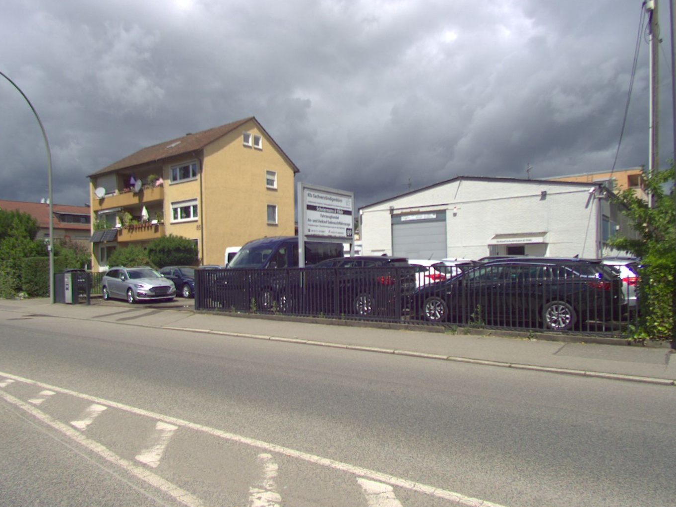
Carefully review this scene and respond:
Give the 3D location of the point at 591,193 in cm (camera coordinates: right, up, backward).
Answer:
(1367, 313, -2808)

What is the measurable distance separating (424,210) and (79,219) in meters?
51.5

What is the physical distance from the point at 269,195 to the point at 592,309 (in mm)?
30787

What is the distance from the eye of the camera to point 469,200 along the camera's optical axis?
31812 mm

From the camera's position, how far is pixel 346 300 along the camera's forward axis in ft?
40.0

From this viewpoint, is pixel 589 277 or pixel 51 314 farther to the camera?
pixel 51 314

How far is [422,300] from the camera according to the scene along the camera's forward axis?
36.9ft

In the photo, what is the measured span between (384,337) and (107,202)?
35353 mm

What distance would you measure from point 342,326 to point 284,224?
93.6ft

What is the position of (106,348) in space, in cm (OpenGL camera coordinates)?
(-445, -177, -918)

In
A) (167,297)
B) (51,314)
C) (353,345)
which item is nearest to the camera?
(353,345)

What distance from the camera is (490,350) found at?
8784 mm

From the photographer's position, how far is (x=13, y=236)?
1010 inches

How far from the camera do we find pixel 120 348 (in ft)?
30.4

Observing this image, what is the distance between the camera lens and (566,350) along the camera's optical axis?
869 cm

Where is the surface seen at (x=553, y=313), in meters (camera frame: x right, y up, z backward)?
(4.39, -1.19, -10.50)

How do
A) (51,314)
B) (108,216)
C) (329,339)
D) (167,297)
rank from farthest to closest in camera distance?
(108,216) > (167,297) > (51,314) > (329,339)

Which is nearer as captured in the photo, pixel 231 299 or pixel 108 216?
pixel 231 299

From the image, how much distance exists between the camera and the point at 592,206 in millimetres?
28028

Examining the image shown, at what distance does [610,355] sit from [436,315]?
163 inches

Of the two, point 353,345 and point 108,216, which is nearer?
point 353,345

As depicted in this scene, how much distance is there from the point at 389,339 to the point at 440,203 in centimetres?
2385

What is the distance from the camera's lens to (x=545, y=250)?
29197 millimetres
